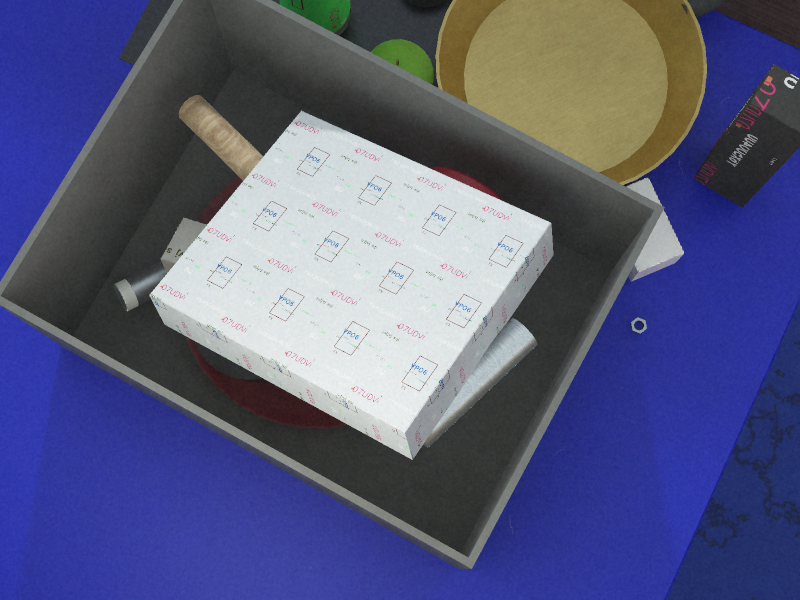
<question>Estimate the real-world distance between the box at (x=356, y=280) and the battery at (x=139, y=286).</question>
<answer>Straight line: 0.26 m.</answer>
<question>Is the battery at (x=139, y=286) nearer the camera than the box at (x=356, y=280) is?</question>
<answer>no</answer>
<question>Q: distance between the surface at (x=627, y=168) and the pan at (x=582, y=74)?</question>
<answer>It's about 0.10 m.</answer>
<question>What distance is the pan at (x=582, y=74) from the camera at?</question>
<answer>Somewhere near 1.29 m.</answer>
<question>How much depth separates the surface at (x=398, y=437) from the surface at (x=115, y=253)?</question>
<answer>Around 0.27 m, I think.</answer>
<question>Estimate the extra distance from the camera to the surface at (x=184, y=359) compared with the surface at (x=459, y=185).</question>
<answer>Roughly 0.19 m.</answer>
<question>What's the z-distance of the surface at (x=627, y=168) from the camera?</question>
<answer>The surface at (x=627, y=168) sits about 1.26 m away.</answer>
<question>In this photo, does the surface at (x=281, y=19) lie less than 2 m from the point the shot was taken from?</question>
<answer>yes</answer>
